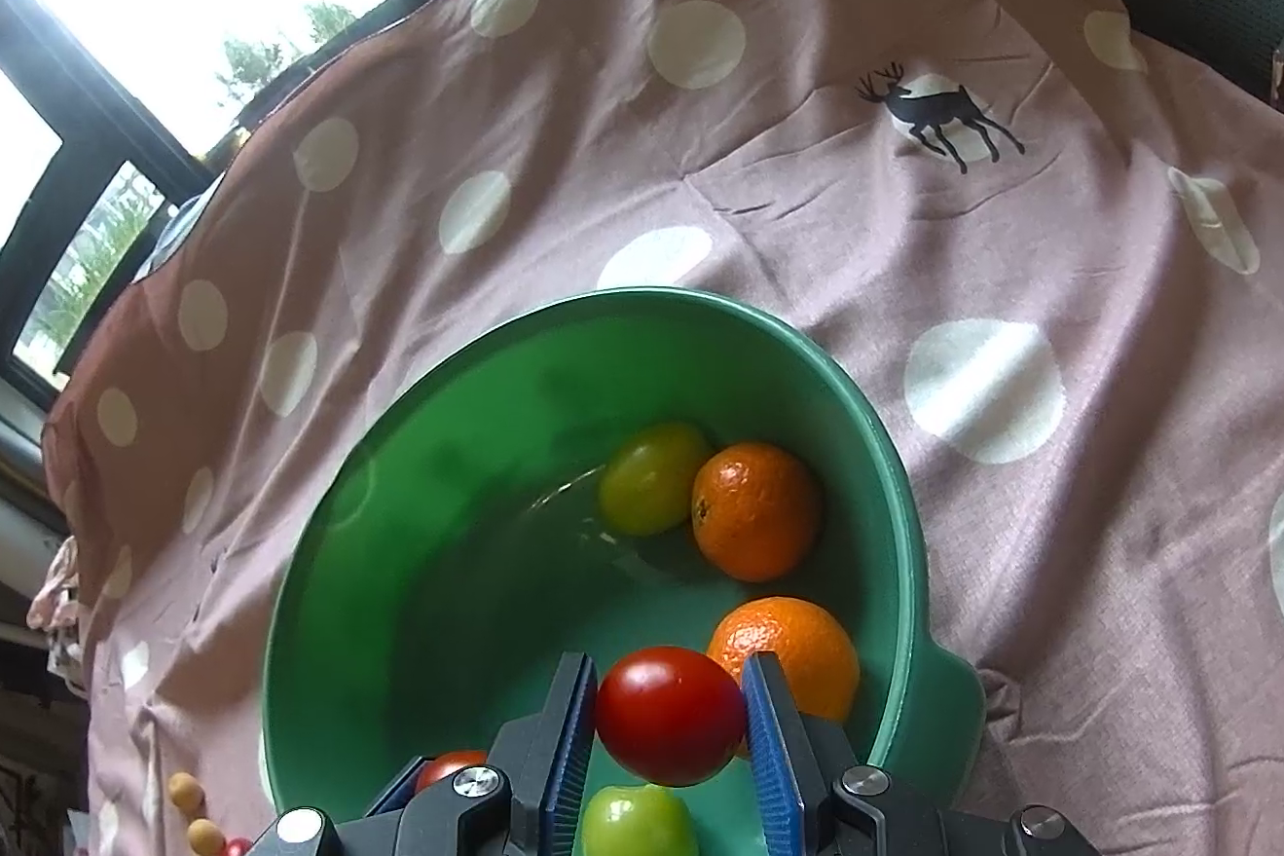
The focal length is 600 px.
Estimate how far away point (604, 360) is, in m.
0.199
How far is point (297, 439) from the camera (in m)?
0.359
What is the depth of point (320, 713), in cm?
17.5
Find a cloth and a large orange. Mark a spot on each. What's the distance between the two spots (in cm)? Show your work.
Cloth: pixel (1147, 350), depth ≈ 16.4 cm
Large orange: pixel (752, 500), depth ≈ 17.0 cm
Gap in the image plane ≈ 16.3 cm
Depth gap = 17.0 - 16.4 = 0.6 cm
Total distance = √(gap in the image plane² + depth gap²) = √(16.3² + 0.6²) = 16.3 cm
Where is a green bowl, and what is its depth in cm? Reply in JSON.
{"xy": [455, 556], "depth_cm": 23.4}
